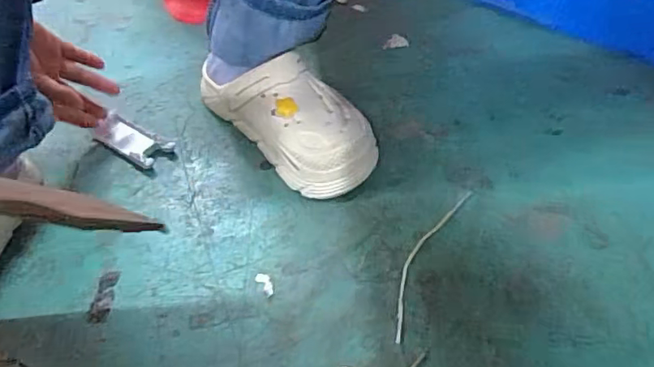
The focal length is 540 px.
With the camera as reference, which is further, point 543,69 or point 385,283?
point 543,69

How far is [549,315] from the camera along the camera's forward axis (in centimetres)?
43.0

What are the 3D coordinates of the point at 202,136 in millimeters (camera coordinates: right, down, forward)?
(-136, -51, 572)

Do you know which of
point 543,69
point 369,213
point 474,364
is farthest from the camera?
point 543,69

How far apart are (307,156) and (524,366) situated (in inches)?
9.12

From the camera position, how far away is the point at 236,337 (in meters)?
0.413

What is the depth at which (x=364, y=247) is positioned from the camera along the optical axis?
0.468 metres

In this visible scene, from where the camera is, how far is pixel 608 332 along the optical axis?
0.419 metres

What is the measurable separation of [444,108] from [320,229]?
0.229m

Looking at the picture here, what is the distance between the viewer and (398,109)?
61.4cm

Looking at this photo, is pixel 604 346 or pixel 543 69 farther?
pixel 543 69

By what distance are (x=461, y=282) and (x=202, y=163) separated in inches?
10.68

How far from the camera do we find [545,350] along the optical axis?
40.7 cm

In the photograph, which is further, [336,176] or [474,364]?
[336,176]

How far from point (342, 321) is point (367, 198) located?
0.426 ft

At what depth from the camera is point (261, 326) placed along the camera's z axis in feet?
1.376

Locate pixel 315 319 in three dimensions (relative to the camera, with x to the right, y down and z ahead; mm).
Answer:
(-11, 105, 423)

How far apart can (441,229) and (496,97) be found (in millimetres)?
224

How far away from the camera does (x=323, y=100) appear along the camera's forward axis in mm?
524

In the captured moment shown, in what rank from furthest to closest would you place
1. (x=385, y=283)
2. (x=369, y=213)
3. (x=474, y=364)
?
1. (x=369, y=213)
2. (x=385, y=283)
3. (x=474, y=364)

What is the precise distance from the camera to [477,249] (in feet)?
1.545

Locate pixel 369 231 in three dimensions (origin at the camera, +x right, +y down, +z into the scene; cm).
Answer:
(3.5, 4.1, 48.1)

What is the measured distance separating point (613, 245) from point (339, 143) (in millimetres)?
239
